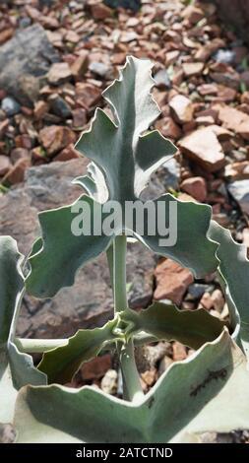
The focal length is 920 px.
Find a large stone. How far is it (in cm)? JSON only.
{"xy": [204, 149], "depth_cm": 134.4}
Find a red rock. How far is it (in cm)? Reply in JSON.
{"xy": [171, 281], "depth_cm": 120.2}
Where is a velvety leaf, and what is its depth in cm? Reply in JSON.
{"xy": [127, 135], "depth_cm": 81.8}
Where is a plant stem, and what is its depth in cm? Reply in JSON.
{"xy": [119, 306], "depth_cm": 81.3}
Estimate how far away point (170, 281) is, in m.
1.202
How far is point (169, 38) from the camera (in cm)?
159.5
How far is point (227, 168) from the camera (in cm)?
134.3
